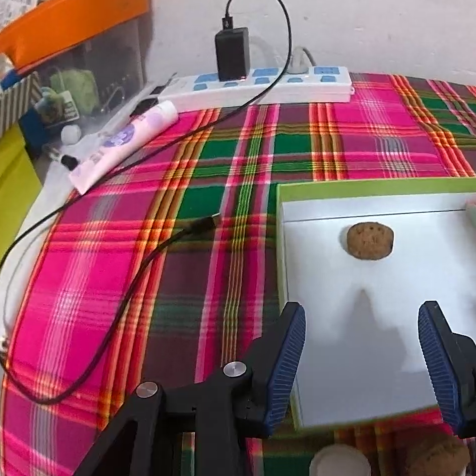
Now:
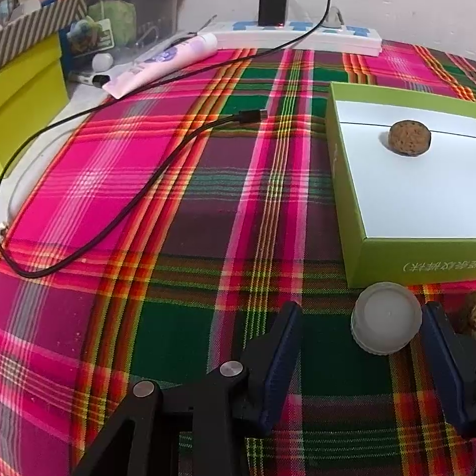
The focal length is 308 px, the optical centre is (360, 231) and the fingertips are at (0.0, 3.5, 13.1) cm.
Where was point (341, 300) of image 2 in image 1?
[297, 445]
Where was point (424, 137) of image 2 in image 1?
[385, 243]
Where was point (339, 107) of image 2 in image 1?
[288, 212]
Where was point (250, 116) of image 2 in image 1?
[202, 226]
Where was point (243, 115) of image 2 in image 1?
[194, 227]
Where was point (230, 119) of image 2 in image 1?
[183, 233]
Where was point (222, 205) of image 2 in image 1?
[183, 344]
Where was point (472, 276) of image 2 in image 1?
[426, 413]
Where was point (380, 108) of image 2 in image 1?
[337, 202]
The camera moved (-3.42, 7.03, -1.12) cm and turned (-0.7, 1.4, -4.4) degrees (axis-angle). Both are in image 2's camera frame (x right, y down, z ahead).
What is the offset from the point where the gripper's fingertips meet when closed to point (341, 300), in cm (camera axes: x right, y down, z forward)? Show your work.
In image 1: (297, 445)
Lens distortion: too large to triangulate
Depth ~ 13.6 cm
Right of the camera = (x - centre x) * depth / focal length = (341 - 360) * 13.6 / 308 = -0.8 cm
Down from the camera = (y - centre y) * depth / focal length = (300 - 231) * 13.6 / 308 = 3.0 cm
Offset = (right, down, depth) - fingertips = (-0.8, 3.0, 13.6) - (0.0, 3.5, 13.1) = (-0.8, -0.5, 0.5) cm
Between the fingers? maybe
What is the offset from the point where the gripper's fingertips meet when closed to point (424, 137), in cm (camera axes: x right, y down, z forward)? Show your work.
In image 1: (385, 243)
Lens distortion: small
With the camera's turn undone = (385, 243) rotated by (0.7, -1.4, 4.4) degrees = (377, 241)
Disparity in y = 241 - 137 = 104 px
Pixels from centre = 241 - 231 = 10 px
Depth = (focal length * move down - pixels from centre * move ahead) / disparity = (308 * 7.03 - 10 * (-1.12)) / 104 = (2165.24 - (-11.2)) / 104 = 2176.44 / 104 = 20.9 cm
Right of the camera ~ 4.6 cm
Down from the camera ~ -6.7 cm
Offset = (right, down, depth) - fingertips = (4.6, -6.7, 20.9) - (0.0, 3.5, 13.1) = (4.6, -10.2, 7.8) cm
Between the fingers? no
